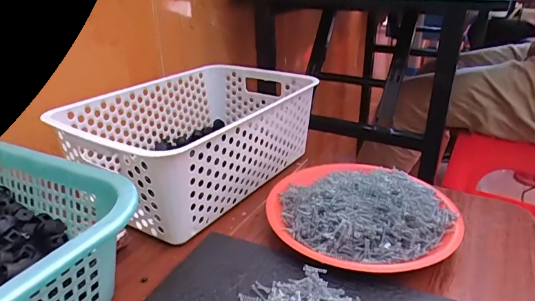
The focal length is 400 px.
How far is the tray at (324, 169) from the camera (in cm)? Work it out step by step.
Edges: (265, 203), (465, 231)
True size ≈ 21.3 cm
Apparent size = √((465 − 265)² + (231 − 203)²) = 202 px
Depth = focal length × true size ÷ apparent size = 400 × 21.3 ÷ 202 = 42.2 cm
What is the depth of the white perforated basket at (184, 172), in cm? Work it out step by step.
Edges: (65, 157), (319, 83)
True size ≈ 34.6 cm
Apparent size = √((319 − 65)² + (157 − 83)²) = 265 px
Depth = focal length × true size ÷ apparent size = 400 × 34.6 ÷ 265 = 52.2 cm
